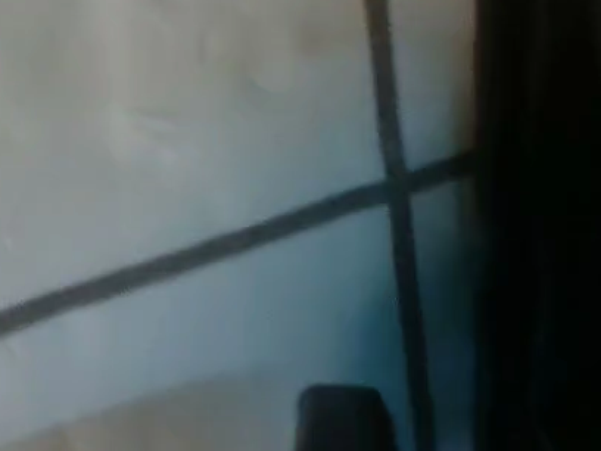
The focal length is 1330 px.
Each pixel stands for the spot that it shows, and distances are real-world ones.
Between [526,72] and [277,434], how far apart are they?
42 millimetres

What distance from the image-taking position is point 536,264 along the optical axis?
132mm

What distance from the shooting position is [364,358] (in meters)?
0.13

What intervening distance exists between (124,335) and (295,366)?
1.9 centimetres

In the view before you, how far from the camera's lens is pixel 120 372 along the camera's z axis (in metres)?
0.12

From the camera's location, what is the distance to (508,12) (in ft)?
0.41

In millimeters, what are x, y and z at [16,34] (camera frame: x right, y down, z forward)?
(-23, -15, 105)

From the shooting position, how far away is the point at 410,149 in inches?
5.05

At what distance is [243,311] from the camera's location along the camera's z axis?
0.12 metres

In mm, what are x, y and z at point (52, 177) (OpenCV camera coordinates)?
(-21, -4, 110)

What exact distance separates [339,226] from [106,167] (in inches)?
0.99

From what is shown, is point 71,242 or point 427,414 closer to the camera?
point 71,242

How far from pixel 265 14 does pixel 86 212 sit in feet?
0.08

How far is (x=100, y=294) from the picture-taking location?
115 mm

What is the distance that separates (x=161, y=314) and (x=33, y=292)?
1.3cm

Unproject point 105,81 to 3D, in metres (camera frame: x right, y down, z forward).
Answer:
(-0.016, -0.012, 0.110)

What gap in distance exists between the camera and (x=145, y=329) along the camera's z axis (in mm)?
118

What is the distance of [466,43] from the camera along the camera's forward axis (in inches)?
5.05
